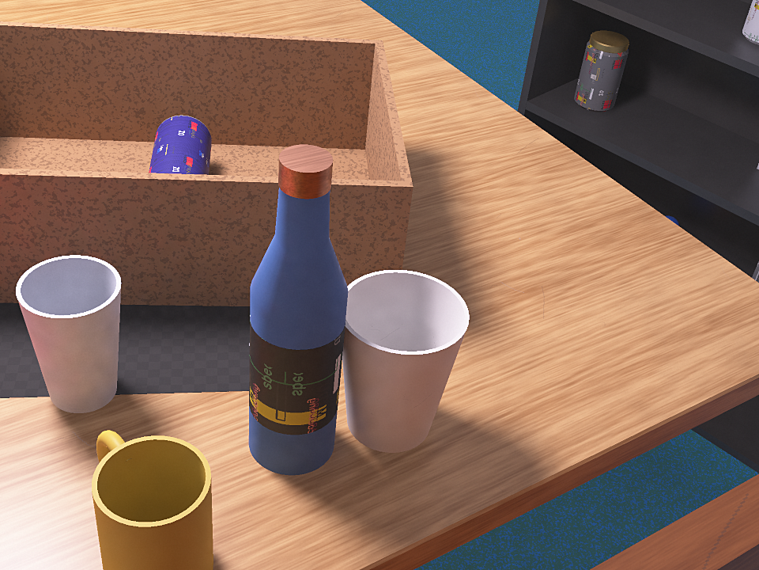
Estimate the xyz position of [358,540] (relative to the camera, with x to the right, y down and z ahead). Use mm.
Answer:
(-13, 163, 616)

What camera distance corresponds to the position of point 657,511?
181.8cm

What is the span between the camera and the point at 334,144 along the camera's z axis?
3.240ft

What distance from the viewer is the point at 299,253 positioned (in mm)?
554

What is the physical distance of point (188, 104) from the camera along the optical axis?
3.101 ft

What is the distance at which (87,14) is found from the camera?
3.928 ft

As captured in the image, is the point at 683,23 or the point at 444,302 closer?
the point at 444,302

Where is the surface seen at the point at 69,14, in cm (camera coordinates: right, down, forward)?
(-38.5, -33.5, 119.2)

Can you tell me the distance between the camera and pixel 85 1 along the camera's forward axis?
1.23 meters

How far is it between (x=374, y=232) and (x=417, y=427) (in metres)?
0.17

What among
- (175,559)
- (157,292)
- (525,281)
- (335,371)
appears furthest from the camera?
(525,281)

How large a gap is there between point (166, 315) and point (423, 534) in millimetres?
282

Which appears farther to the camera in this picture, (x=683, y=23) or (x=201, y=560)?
(x=683, y=23)

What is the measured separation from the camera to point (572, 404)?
731mm

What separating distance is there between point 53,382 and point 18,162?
33.8 cm

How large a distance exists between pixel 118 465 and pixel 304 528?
131mm

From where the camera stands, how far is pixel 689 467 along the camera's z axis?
191.4 centimetres
